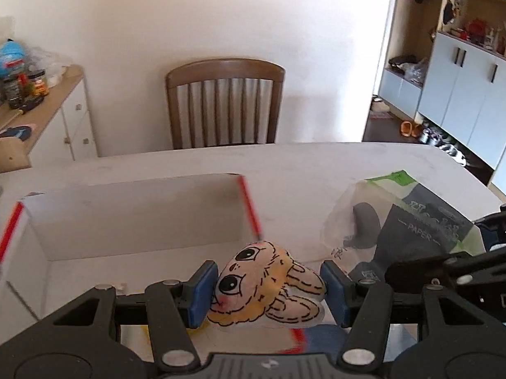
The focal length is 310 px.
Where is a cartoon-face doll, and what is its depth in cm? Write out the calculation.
Position in the image: (252, 288)
Edges: (216, 284), (322, 281)
Size in the image = √((322 − 216)² + (284 − 281)²) = 106 px
True size ≈ 4.7 cm
Depth = focal length × true size ÷ size in the image = 310 × 4.7 ÷ 106 = 13.7 cm
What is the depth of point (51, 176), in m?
0.494
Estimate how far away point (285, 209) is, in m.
0.481
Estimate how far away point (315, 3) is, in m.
1.074
